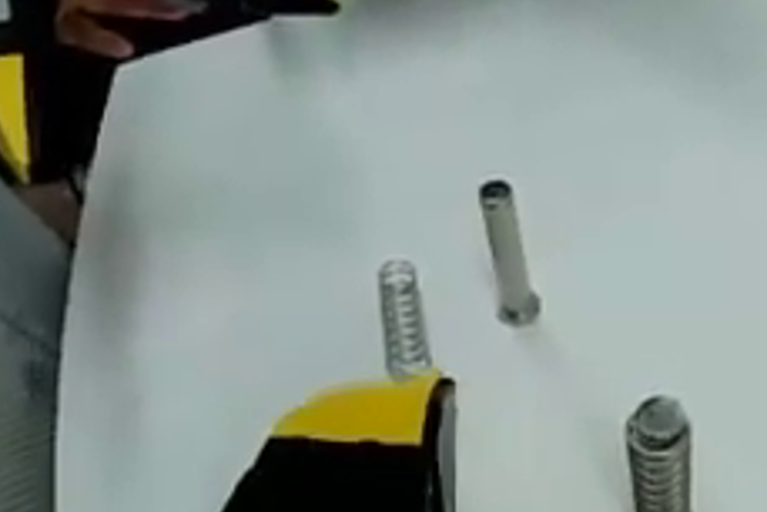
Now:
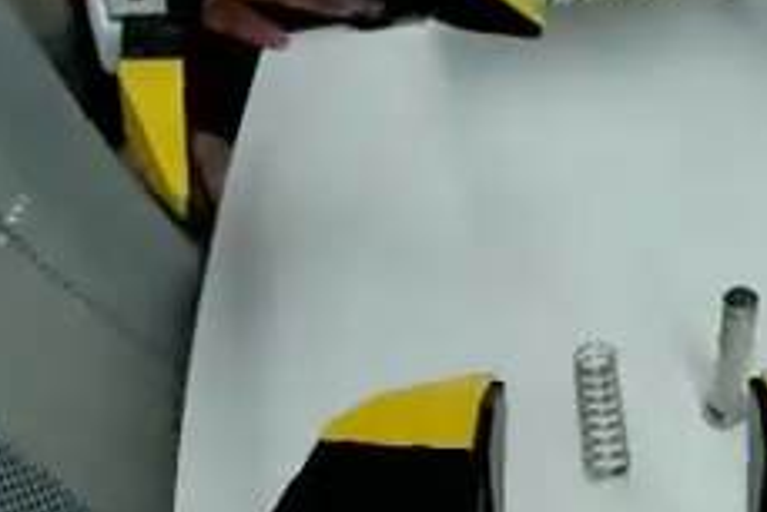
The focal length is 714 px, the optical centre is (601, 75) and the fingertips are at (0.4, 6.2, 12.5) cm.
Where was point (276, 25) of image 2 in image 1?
[120, 35]
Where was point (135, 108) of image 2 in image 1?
out of view
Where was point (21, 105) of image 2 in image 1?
out of view
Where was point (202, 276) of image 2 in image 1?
[70, 267]
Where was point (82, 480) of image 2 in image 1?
out of view
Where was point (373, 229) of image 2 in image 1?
[219, 205]
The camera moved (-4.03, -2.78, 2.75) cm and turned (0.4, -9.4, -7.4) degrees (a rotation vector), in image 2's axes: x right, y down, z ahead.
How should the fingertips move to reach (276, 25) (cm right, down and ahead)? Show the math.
Same point in image 1: (120, 35)
Lens distortion: too large to triangulate
Depth by eye ~ 30.7 cm
Right of the camera ~ -15.1 cm
Down from the camera ~ -2.3 cm
Offset = (right, down, depth) - fingertips = (-15.1, -2.3, 30.7) - (0.4, 6.2, 12.5) = (-15.5, -8.5, 18.2) cm
Is that point where the fingertips would close? no
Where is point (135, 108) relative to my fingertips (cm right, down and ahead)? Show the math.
Same point in image 1: out of view, so can't triangulate
Depth by eye ~ 18.3 cm
Right of the camera ~ -14.1 cm
Down from the camera ~ 1.0 cm
Offset = (right, down, depth) - fingertips = (-14.1, 1.0, 18.3) - (0.4, 6.2, 12.5) = (-14.5, -5.2, 5.8) cm
Is that point where the fingertips would close? no
